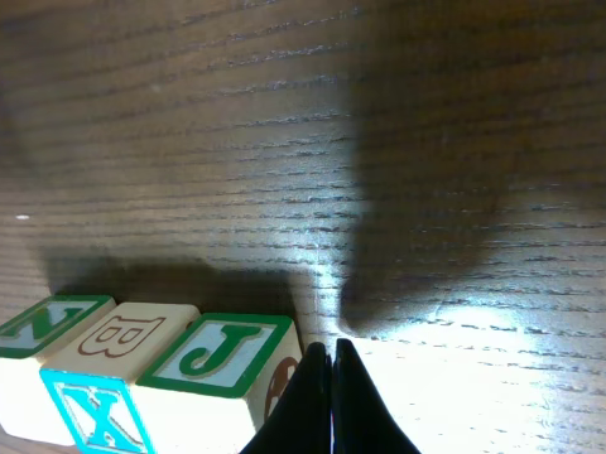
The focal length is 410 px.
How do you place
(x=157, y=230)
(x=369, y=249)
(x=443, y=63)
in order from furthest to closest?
(x=157, y=230) > (x=369, y=249) > (x=443, y=63)

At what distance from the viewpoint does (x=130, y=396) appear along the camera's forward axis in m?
0.094

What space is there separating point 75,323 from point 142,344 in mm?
27

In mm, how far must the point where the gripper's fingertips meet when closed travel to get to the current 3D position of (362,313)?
18

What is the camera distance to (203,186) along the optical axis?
0.102 meters

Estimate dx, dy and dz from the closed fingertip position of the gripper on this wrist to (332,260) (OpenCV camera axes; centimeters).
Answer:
(0.3, -2.7, 0.2)

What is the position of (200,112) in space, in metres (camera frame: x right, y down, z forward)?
(-0.023, -0.026, 0.094)

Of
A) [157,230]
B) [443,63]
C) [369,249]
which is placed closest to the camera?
[443,63]

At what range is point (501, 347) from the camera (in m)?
0.090

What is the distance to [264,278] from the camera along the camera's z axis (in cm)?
10.6

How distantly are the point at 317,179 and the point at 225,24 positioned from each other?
3.7cm

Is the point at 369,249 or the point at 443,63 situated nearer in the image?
the point at 443,63

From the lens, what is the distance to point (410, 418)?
0.108 metres

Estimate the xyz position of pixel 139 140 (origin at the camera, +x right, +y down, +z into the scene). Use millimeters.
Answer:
(-40, -21, 103)

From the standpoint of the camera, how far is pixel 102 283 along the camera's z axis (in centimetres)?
13.0

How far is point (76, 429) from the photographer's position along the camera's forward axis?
0.353 feet

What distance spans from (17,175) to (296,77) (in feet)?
0.308

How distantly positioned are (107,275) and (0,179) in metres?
0.043

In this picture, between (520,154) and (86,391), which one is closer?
(520,154)

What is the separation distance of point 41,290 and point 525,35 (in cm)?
15.7

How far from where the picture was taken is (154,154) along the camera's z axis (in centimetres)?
10.3

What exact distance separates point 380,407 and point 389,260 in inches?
1.41

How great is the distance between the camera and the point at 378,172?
3.33 inches

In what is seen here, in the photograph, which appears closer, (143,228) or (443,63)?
(443,63)

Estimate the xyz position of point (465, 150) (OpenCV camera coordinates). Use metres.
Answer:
(0.031, -0.015, 0.077)

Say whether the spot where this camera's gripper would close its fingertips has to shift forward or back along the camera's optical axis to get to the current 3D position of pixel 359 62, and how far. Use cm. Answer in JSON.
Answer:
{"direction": "back", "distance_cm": 1.7}

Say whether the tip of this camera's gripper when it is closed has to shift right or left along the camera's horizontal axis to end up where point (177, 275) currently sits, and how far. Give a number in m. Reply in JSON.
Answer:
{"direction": "left", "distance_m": 0.040}
